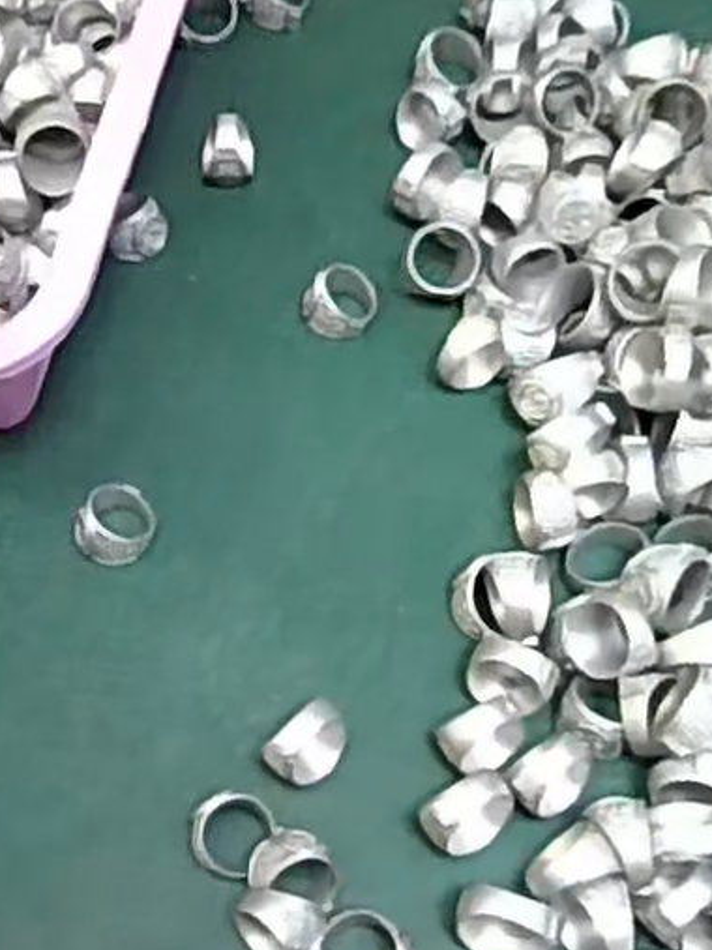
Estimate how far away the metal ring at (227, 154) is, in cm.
47.0
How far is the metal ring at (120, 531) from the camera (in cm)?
40.9
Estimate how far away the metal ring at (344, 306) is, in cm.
44.2
